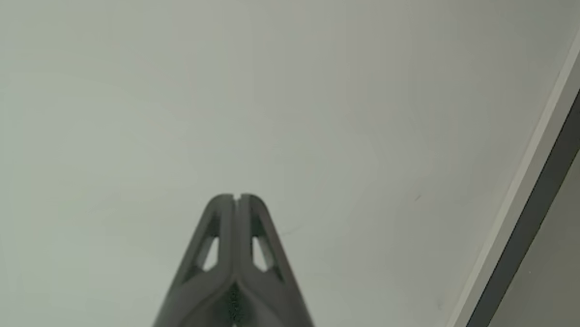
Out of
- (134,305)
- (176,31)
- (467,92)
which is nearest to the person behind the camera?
(176,31)

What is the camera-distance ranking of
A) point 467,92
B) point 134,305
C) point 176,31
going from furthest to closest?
point 134,305 → point 467,92 → point 176,31

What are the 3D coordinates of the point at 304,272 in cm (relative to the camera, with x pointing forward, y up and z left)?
(68.5, -15.9, -1.9)

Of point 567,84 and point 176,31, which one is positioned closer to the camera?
point 176,31

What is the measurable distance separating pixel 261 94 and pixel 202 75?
7.2cm

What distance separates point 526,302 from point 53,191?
27.26 inches

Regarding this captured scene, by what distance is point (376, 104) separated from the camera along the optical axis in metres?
0.579

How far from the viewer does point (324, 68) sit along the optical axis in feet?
1.802

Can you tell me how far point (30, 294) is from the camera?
0.652 m

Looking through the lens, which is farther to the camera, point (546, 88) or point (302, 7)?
point (546, 88)

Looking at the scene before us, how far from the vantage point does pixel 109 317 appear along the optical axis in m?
0.687

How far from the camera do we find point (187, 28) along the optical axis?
50.7 cm

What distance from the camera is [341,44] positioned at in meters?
0.539

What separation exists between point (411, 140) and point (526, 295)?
0.325 metres

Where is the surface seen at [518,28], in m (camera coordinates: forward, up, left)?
(0.559, 0.152, -0.256)

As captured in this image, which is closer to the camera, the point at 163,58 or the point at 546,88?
the point at 163,58

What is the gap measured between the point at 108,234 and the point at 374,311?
41.9 centimetres

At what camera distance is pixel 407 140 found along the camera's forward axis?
1.993 feet

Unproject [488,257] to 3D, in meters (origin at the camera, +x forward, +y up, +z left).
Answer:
(0.709, -0.138, -0.286)

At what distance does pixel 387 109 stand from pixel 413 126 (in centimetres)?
4.2

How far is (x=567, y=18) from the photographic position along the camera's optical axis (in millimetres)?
563

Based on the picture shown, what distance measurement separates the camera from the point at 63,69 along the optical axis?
0.510 m

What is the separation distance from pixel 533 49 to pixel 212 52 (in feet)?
1.218
